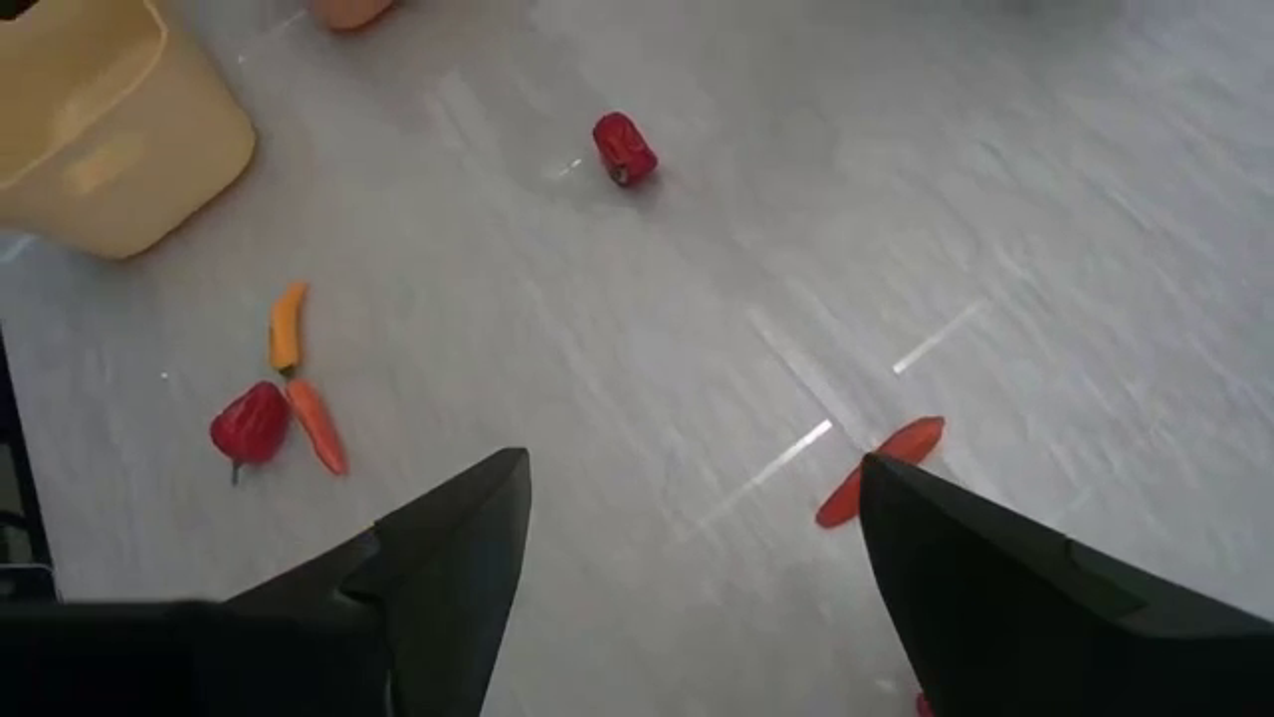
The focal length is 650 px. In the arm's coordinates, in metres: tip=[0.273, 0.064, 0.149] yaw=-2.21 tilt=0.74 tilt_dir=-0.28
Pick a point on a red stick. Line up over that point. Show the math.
Red stick: at (914, 441)
Where the gripper would land: (789, 532)
Error right in the image ~ 0.049 m
Error up in the image ~ 0.031 m
Image right, in the arm's axes = (cos(yaw), sin(yaw)) = (cos(-2.21), sin(-2.21)) = (-0.597, -0.803)
Image up, in the arm's axes = (-sin(yaw), cos(yaw)) = (0.803, -0.597)
Move = error right * image right + error up * image up = 0.049 * (-0.597, -0.803) + 0.031 * (0.803, -0.597) = (-0.004, -0.058) m
New position = tip + move = (0.273, 0.064) + (-0.004, -0.058) = (0.269, 0.006) m
Distance to move = sqrt((-0.004)**2 + (-0.058)**2) = 0.058 m
Lined up to begin with (within 0.02 m)? 0.058 >= 0.02, so no
